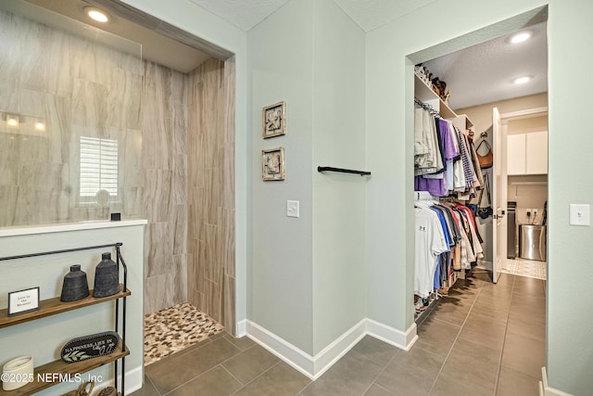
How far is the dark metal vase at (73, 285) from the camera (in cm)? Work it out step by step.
Edge pixels: (74, 264), (74, 301)
True size: about 19.2 cm
Apparent size = 301 - 264 = 37 px
Focal length: about 260 px
Distance from the camera = focal length * true size / apparent size = 260 * 19.2 / 37 = 134.9 cm
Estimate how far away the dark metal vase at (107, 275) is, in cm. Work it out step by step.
Edge pixels: (106, 252), (106, 296)
True size: about 24.4 cm
Apparent size = 296 - 252 = 44 px
Distance from the camera = focal length * true size / apparent size = 260 * 24.4 / 44 = 144.2 cm
